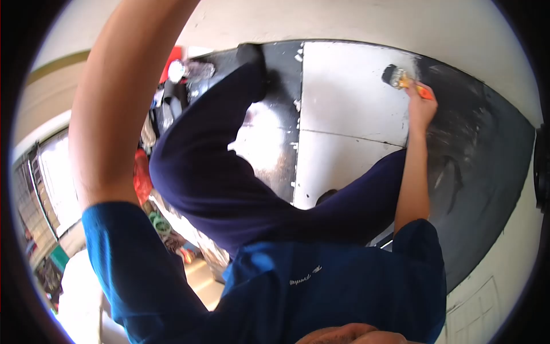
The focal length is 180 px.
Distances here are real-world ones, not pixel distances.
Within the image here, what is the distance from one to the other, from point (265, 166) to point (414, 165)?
567mm

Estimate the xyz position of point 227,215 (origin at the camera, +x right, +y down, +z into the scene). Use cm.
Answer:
(-10.0, 8.7, 30.6)

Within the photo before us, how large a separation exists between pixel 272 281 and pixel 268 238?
13.3cm

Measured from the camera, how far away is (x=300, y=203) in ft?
2.451

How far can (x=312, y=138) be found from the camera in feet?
2.044

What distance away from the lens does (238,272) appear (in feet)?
0.931

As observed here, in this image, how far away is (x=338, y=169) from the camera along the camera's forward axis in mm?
645

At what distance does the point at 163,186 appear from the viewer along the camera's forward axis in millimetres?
221

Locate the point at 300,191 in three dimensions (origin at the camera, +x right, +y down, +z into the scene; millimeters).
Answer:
(82, 92, 722)

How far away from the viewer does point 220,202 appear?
11.51 inches

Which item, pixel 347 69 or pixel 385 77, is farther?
pixel 347 69

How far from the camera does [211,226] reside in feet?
1.019

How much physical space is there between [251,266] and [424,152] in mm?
422

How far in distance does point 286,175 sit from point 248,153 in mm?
185

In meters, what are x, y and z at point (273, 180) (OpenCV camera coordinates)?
(-0.032, 0.048, 0.747)

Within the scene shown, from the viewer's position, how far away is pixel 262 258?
0.948ft

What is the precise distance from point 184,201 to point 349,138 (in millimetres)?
542

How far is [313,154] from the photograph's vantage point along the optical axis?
0.643 m

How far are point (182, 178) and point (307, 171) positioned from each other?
518 millimetres
